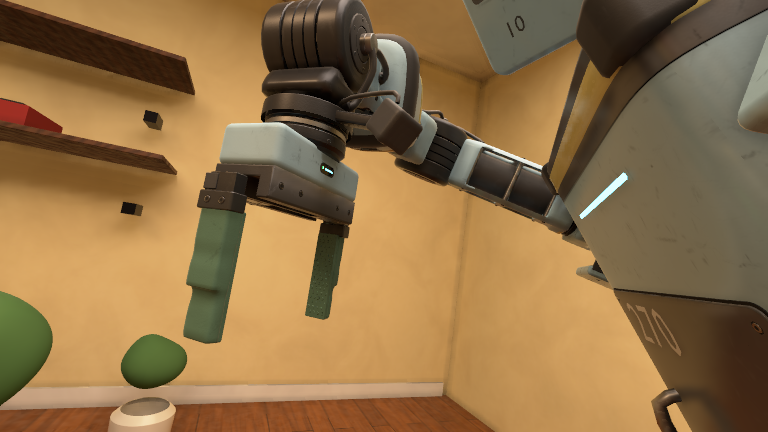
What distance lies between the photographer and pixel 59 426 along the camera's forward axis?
5.308 feet

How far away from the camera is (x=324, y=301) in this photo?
0.972 feet

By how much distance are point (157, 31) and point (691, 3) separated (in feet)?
8.712

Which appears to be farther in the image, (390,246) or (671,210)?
(390,246)

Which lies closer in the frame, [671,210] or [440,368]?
[671,210]

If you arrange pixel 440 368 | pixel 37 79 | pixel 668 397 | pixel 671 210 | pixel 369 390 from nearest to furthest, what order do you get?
pixel 671 210, pixel 668 397, pixel 37 79, pixel 369 390, pixel 440 368

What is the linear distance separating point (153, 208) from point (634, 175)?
2.352 metres

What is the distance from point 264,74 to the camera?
2305 millimetres

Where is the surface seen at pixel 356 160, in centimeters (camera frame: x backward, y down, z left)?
(-253.7, -41.7, 20.7)

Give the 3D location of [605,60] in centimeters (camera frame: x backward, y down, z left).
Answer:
(-18.3, -8.4, -12.0)

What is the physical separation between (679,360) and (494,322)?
7.397ft

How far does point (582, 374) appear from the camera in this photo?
69.23 inches

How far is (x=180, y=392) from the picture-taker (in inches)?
78.21

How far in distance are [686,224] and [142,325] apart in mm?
2436

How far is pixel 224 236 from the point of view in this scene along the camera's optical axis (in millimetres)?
186

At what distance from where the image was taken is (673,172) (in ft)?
0.581

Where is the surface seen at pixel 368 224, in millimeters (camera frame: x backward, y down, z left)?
(-2545, 64, 117)

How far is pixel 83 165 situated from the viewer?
1.884 meters

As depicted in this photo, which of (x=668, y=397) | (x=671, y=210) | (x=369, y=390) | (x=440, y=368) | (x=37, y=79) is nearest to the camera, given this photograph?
(x=671, y=210)

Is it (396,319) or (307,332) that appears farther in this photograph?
(396,319)

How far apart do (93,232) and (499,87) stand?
9.774 feet

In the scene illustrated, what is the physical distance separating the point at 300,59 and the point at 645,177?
0.243 m

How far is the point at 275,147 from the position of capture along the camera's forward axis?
0.662 ft
